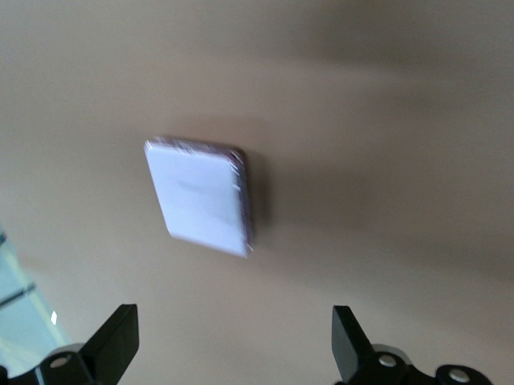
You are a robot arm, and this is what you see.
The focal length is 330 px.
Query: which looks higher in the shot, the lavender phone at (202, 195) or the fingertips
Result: In the shot, the lavender phone at (202, 195) appears higher than the fingertips.
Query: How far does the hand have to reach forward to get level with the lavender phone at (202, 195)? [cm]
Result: The lavender phone at (202, 195): 8.0 cm.
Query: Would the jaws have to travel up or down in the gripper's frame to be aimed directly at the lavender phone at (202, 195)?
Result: Move the gripper up.
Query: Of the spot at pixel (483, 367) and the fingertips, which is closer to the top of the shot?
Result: The fingertips are nearer the top of the shot than the spot at pixel (483, 367).
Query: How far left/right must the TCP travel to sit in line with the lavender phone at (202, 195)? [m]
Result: Close to 0.029 m left.
